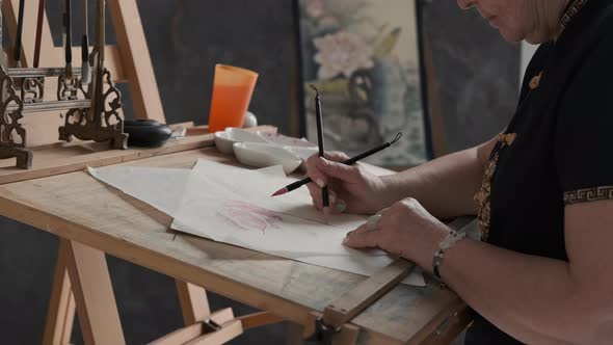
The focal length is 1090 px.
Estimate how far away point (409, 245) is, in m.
1.527
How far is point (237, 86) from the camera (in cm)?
225.4
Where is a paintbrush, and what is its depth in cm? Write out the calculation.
Location: (320, 146)
Opposite edges: (314, 85), (326, 214)
Span in pixels = √((326 − 314)² + (214 − 85)²) = 130 px
Physical span ≈ 21.0 cm
Depth = focal length × physical span / span in pixels = 1090 × 21.0 / 130 = 176.1 cm
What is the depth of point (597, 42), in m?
1.415
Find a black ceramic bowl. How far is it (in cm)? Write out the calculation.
Location: (147, 133)
Opposite edges: (124, 130), (171, 134)
Span in pixels = √((171 − 124)² + (134 − 130)²) = 47 px
Physical span ≈ 9.0 cm
Depth = focal length × physical span / span in pixels = 1090 × 9.0 / 47 = 208.7 cm
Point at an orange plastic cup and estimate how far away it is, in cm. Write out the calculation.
Location: (231, 97)
Opposite edges: (220, 130), (239, 68)
Span in pixels = √((239 − 220)² + (130 − 68)²) = 65 px
Physical span ≈ 13.5 cm
Depth = focal length × physical span / span in pixels = 1090 × 13.5 / 65 = 226.4 cm
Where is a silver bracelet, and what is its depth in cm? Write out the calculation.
Location: (444, 247)
Opposite edges: (432, 271), (456, 232)
Span in pixels = √((456 − 432)² + (271 − 232)²) = 46 px
Physical span ≈ 6.3 cm
Depth = focal length × physical span / span in pixels = 1090 × 6.3 / 46 = 149.3 cm
